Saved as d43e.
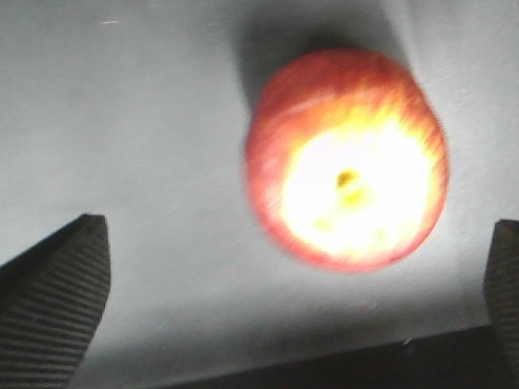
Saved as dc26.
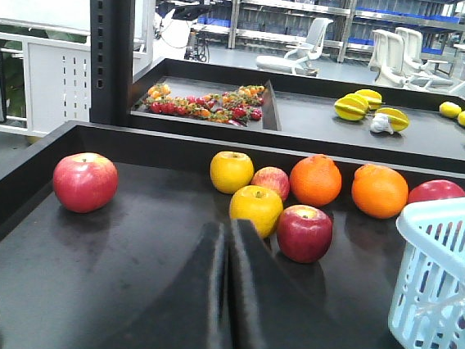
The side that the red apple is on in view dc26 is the left.
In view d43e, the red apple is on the right.
